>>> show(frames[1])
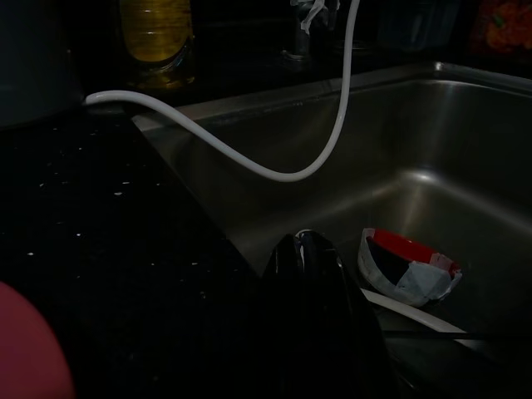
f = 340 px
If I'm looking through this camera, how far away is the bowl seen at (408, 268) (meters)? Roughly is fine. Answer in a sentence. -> The photo places the bowl seen at (408, 268) at a depth of 0.36 m.
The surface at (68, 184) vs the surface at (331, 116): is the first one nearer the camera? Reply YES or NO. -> YES.
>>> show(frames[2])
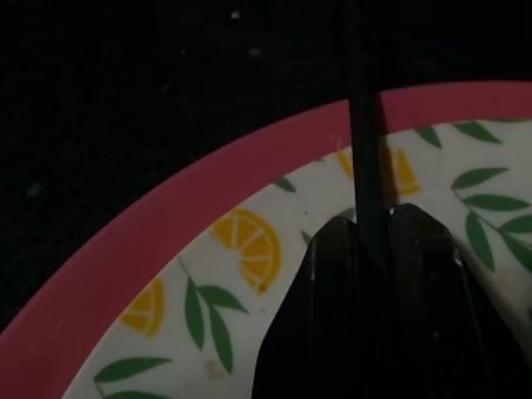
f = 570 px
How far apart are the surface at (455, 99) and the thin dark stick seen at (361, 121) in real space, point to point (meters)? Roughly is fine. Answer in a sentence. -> The direct distance between the surface at (455, 99) and the thin dark stick seen at (361, 121) works out to 0.02 m.
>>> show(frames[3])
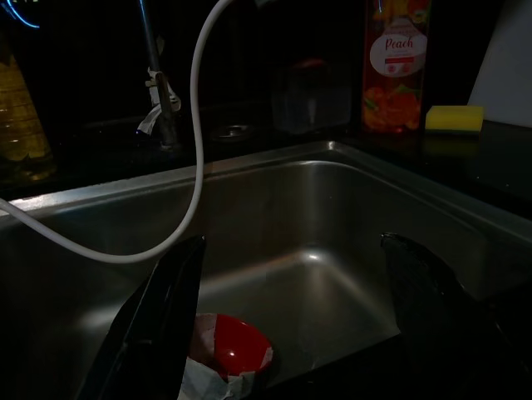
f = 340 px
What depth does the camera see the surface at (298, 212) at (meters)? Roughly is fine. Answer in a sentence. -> The camera sees the surface at (298, 212) at a depth of 0.55 m.
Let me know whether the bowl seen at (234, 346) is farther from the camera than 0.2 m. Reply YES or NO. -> YES.
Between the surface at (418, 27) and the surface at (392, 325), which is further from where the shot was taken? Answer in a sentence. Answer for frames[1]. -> Of the surface at (392, 325) and the surface at (418, 27), the camera is farther from the surface at (418, 27).
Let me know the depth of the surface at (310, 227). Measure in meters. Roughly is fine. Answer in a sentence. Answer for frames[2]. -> From the look of it, the surface at (310, 227) is 0.12 m from the camera.
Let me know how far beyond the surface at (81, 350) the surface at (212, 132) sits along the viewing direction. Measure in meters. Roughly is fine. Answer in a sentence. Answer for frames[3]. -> From the camera, the surface at (212, 132) is more distant than the surface at (81, 350) by 0.10 m.
